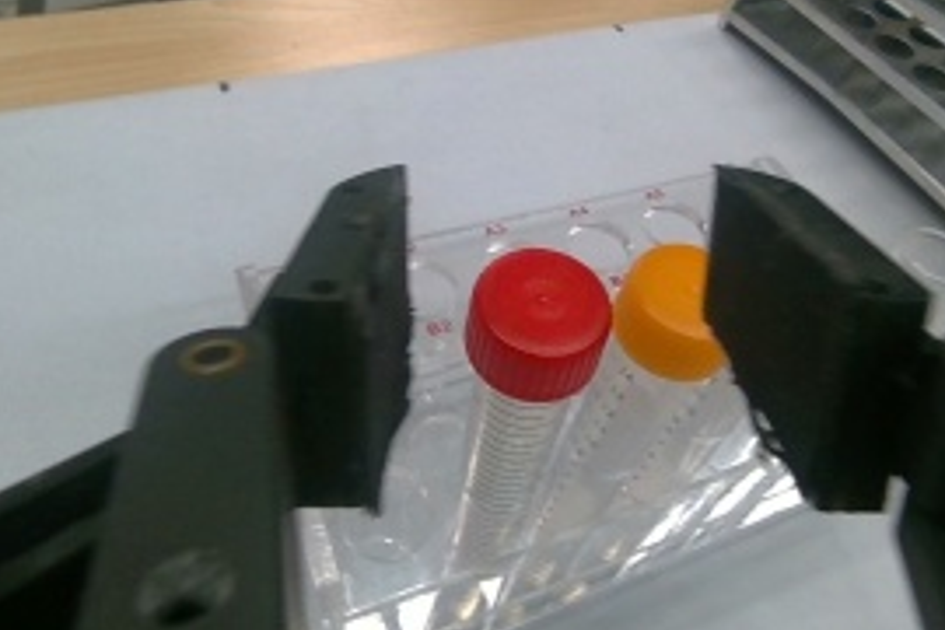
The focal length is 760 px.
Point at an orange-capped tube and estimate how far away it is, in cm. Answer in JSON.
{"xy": [670, 313], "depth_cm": 11.6}
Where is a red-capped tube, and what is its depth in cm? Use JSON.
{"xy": [537, 323], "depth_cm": 10.6}
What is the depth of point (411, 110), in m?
0.333
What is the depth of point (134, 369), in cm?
23.2
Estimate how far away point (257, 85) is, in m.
0.331
